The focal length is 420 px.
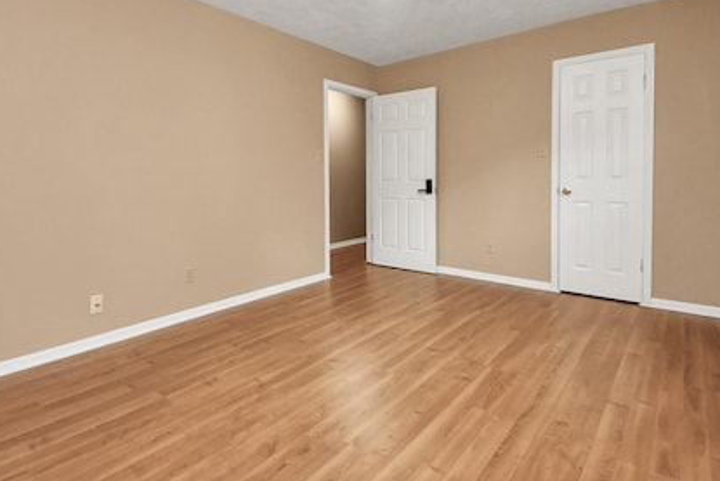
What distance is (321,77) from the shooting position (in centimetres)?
458

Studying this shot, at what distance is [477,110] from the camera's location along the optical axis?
15.0 feet

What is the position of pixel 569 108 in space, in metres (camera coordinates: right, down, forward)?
(1.99, -1.28, 3.98)

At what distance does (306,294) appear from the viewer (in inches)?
168

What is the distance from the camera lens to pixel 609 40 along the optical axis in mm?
3703

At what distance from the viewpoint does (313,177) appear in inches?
182

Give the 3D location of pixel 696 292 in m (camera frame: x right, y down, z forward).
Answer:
(2.74, 0.40, 3.60)

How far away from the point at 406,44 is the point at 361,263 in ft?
9.16

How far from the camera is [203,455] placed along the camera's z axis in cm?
186

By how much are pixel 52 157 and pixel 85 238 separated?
1.89 ft

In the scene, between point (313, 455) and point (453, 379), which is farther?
point (453, 379)

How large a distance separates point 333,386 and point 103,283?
1821 millimetres

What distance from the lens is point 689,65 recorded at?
11.1 feet

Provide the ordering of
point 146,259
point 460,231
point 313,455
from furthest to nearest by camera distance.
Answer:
point 460,231, point 146,259, point 313,455

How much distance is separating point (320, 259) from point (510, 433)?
10.1ft

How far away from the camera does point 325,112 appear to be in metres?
4.65

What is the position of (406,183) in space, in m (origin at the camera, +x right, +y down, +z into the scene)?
(0.57, -0.74, 5.19)

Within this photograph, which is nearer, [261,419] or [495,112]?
[261,419]

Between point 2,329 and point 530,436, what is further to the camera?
point 2,329

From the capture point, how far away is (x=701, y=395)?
2337 millimetres

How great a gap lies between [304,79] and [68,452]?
12.0ft

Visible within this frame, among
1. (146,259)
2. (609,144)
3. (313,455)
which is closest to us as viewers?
(313,455)

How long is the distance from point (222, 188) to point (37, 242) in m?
1.43
